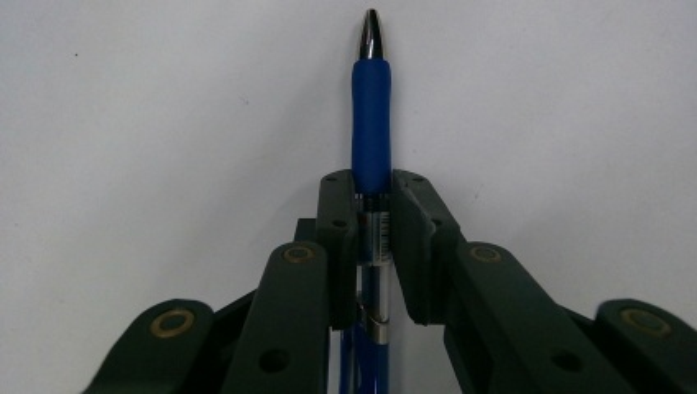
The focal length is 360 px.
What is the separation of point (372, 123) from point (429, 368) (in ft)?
0.250

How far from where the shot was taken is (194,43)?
0.387ft

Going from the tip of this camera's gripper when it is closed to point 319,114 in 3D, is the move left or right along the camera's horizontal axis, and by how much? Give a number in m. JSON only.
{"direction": "left", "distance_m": 0.019}

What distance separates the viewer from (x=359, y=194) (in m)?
0.092

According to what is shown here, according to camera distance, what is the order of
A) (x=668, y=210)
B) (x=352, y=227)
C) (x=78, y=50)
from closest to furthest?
1. (x=352, y=227)
2. (x=668, y=210)
3. (x=78, y=50)

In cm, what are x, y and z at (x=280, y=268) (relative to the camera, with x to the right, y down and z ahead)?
(-1.3, 1.4, 6.7)

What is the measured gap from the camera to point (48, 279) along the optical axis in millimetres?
125

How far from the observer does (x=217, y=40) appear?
0.117m

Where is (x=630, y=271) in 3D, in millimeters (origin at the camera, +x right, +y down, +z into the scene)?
(82, 22, 102)

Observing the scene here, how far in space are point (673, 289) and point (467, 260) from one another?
0.251 feet

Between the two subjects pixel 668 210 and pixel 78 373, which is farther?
pixel 78 373

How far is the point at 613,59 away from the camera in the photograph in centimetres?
10.2

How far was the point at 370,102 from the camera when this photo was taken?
0.090 m

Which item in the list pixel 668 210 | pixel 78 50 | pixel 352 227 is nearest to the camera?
pixel 352 227

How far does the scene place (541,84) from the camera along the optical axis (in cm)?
10.4

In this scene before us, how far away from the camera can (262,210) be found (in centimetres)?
11.5

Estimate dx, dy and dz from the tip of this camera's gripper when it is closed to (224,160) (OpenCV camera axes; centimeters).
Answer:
(-5.1, -1.9, 0.4)

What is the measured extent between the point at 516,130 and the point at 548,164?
0.045ft

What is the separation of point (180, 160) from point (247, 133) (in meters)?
0.025

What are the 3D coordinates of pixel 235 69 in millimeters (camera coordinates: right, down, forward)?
(-36, -42, 116)

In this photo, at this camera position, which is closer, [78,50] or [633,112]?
[633,112]

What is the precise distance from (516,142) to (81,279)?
152mm

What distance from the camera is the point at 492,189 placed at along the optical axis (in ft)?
0.348

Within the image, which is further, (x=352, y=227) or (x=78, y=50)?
(x=78, y=50)

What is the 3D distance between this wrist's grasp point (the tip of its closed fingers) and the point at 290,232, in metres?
0.029

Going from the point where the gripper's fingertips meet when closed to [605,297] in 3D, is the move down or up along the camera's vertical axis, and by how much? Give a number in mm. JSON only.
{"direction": "down", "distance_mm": 23}

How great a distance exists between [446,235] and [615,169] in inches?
2.56
